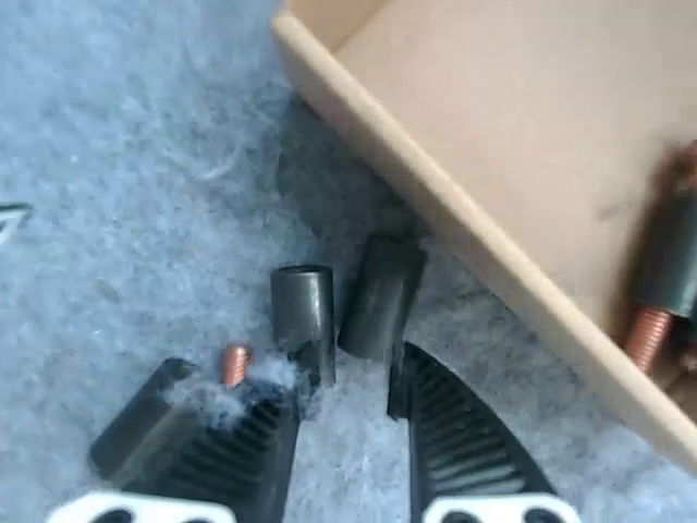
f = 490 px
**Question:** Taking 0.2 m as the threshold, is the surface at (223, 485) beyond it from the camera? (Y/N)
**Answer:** N

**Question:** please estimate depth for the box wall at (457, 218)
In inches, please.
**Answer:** The distance from the camera to the box wall at (457, 218) is 4.0 in.

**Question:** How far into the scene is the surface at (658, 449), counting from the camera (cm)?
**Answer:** Measured from the camera, the surface at (658, 449) is 15.0 cm away.

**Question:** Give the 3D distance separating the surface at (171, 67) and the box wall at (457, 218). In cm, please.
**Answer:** The direct distance between the surface at (171, 67) and the box wall at (457, 218) works out to 10.1 cm.

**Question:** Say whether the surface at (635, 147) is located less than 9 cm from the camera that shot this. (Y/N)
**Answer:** N

